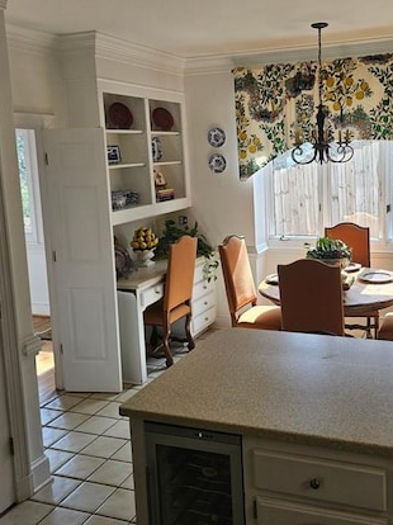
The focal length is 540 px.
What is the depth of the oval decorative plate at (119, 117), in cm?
446.1
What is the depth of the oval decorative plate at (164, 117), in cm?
501.0
